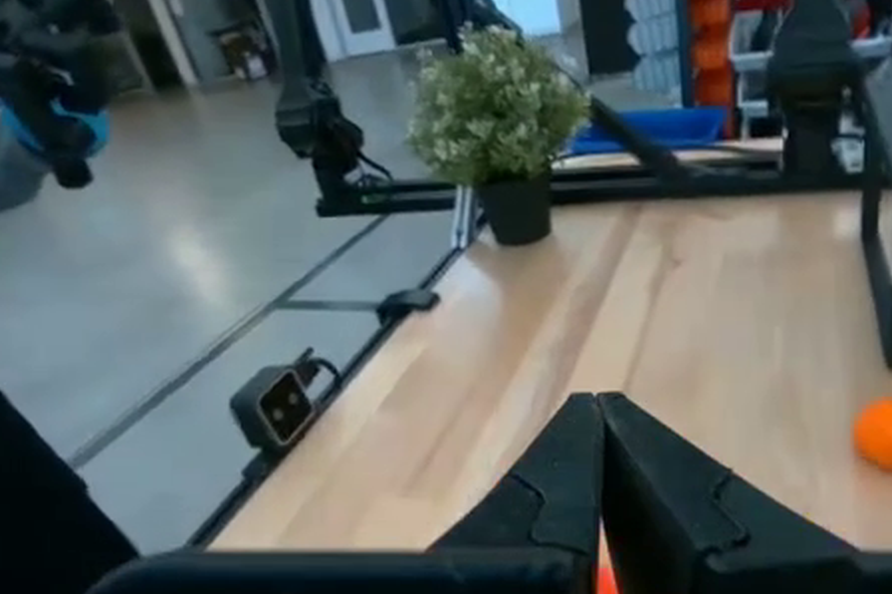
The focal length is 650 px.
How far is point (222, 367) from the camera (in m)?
2.39
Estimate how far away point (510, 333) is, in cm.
55.1
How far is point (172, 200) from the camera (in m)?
4.30
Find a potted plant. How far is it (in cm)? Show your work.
Pixel: (502, 108)
Edges: (448, 179), (560, 74)
Size in the image = √((560 - 448)² + (179 - 74)²) = 154 px
Real size ≈ 14.7 cm
Distance = focal length · real size / size in the image = 650 · 14.7 / 154 = 62.0 cm
